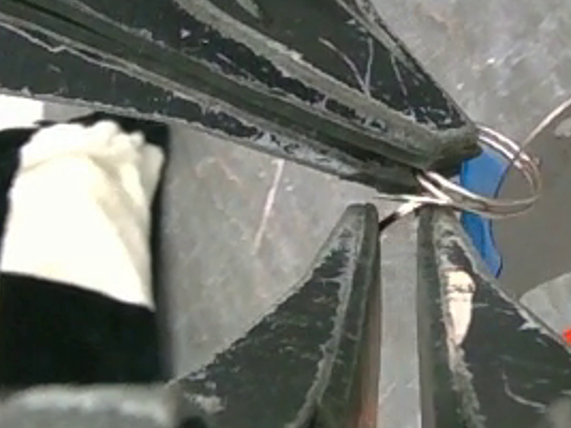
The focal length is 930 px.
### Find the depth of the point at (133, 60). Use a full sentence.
The point at (133, 60) lies at roughly 13.1 centimeters from the camera.

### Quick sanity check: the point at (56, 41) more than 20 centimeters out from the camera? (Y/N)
N

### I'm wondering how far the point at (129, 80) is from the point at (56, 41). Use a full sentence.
The segment joining the point at (56, 41) and the point at (129, 80) has a length of 1.1 centimeters.

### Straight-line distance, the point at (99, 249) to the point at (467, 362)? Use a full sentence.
The distance separating the point at (99, 249) and the point at (467, 362) is roughly 59.2 centimeters.

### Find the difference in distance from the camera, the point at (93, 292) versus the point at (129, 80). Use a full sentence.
Depth-wise, the point at (93, 292) exceeds the point at (129, 80) by 51.4 centimeters.

